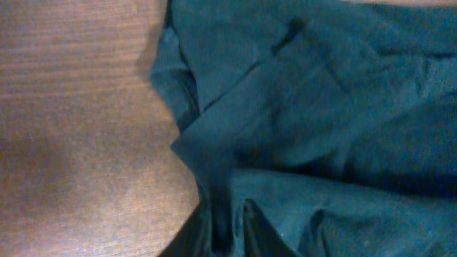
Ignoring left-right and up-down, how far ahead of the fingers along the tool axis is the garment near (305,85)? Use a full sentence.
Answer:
The remaining forward travel before the fingers are even with the garment near (305,85) is 8.3 centimetres.
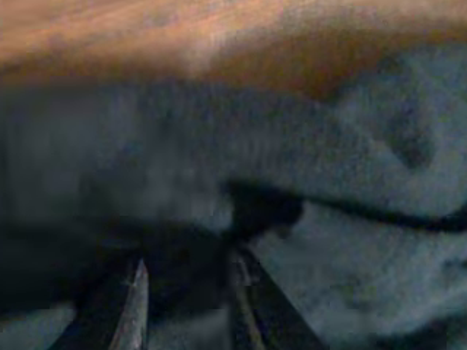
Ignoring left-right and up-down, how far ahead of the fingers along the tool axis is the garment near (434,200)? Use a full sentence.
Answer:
The remaining forward travel before the fingers are even with the garment near (434,200) is 3.0 centimetres.
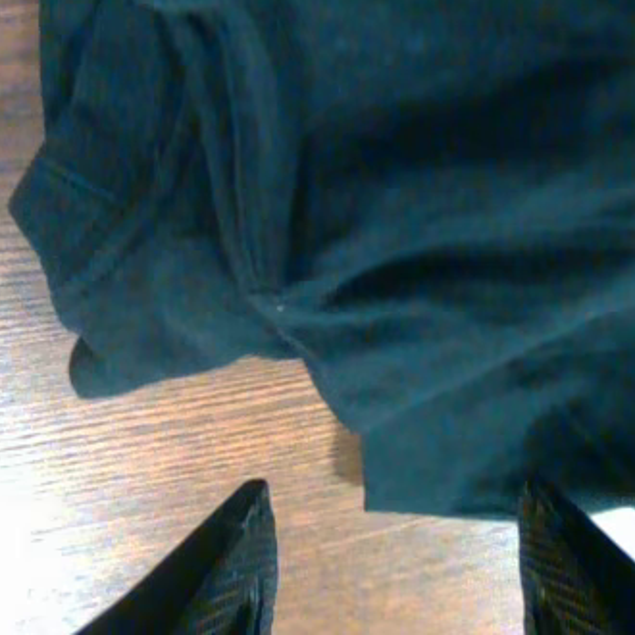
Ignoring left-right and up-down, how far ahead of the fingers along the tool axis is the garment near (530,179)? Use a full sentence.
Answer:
The remaining forward travel before the fingers are even with the garment near (530,179) is 5.3 centimetres.
